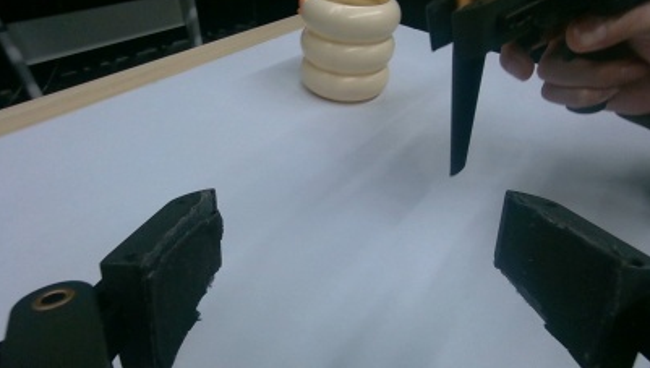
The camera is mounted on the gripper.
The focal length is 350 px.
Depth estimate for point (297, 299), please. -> That's 21.7 cm.
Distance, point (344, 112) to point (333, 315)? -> About 22.8 cm apart.
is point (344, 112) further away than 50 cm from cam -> no
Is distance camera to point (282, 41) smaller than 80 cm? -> yes
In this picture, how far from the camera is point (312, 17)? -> 34.4 cm, roughly.
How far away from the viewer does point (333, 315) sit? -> 21.0 cm, roughly.
